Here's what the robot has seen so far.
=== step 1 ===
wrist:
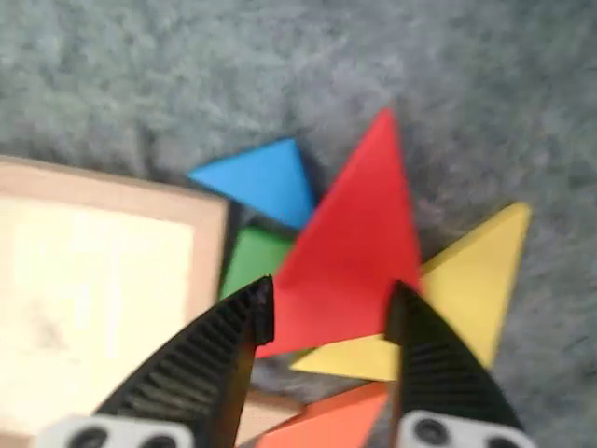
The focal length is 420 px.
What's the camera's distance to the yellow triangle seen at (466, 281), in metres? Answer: Approx. 0.147 metres
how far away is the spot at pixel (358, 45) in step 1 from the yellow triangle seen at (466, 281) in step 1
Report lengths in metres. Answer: Approx. 0.086 metres
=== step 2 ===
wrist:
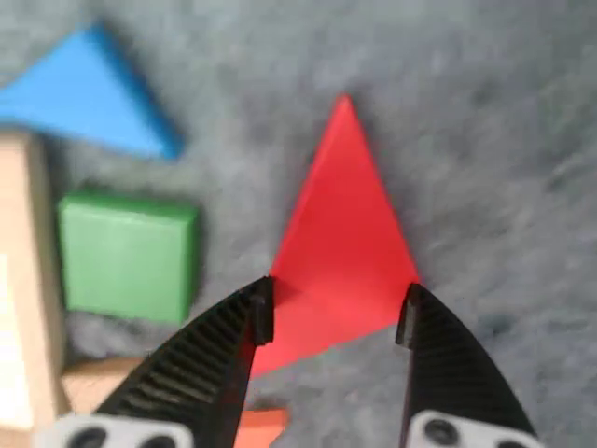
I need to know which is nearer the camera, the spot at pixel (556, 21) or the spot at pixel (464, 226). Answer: The spot at pixel (556, 21)
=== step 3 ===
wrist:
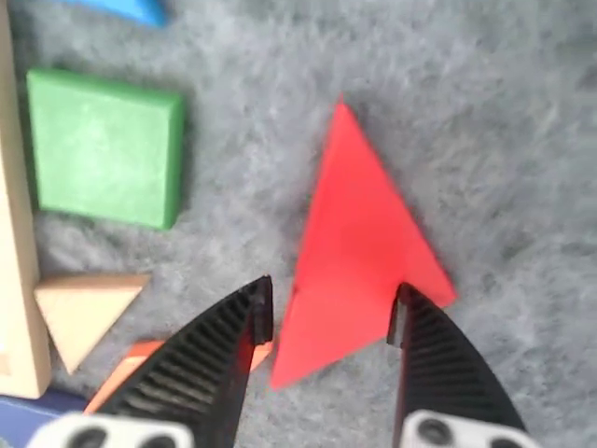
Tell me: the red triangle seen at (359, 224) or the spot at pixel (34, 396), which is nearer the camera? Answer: The red triangle seen at (359, 224)
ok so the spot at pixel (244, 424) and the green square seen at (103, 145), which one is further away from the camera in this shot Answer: The spot at pixel (244, 424)
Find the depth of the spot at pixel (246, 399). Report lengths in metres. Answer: Approx. 0.152 metres
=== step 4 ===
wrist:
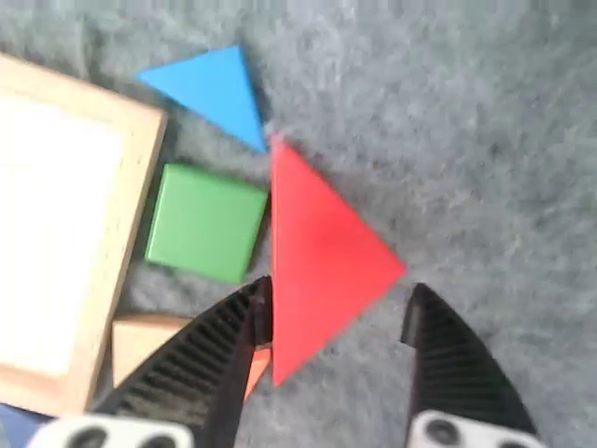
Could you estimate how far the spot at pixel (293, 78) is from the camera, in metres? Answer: Approx. 0.140 metres
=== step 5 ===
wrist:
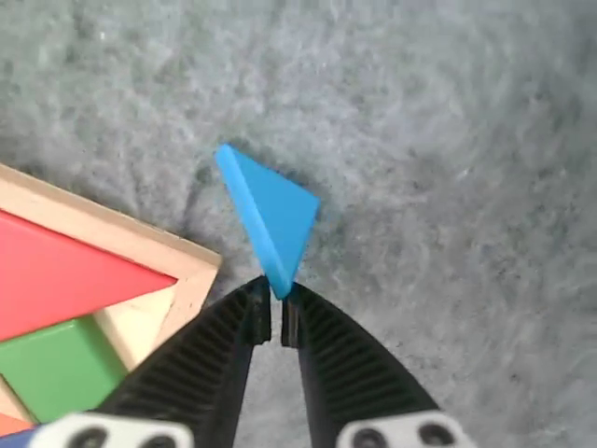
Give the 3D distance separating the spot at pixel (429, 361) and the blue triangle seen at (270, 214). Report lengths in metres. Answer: Approx. 0.092 metres
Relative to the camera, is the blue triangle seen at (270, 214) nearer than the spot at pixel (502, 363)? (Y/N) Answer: Y
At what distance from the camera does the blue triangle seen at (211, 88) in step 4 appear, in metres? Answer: Approx. 0.132 metres
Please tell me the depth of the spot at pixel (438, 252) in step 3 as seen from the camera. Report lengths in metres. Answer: Approx. 0.118 metres
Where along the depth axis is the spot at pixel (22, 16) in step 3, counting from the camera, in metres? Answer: Approx. 0.095 metres
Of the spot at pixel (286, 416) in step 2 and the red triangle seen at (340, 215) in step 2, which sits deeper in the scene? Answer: The spot at pixel (286, 416) in step 2
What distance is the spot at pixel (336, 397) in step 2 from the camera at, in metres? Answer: Approx. 0.145 metres
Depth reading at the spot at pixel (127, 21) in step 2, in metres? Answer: Approx. 0.095 metres
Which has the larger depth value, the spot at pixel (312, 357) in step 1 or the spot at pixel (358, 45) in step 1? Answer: The spot at pixel (312, 357) in step 1
